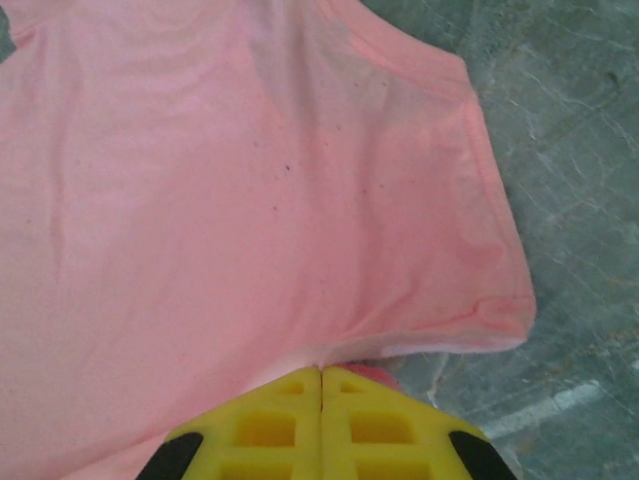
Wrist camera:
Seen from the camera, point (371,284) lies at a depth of 24.3cm.
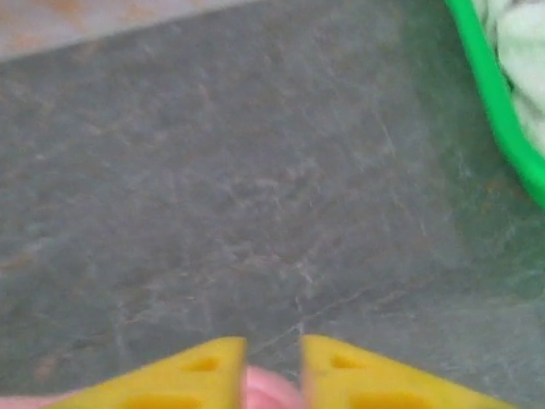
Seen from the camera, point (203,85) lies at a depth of 48.4cm.
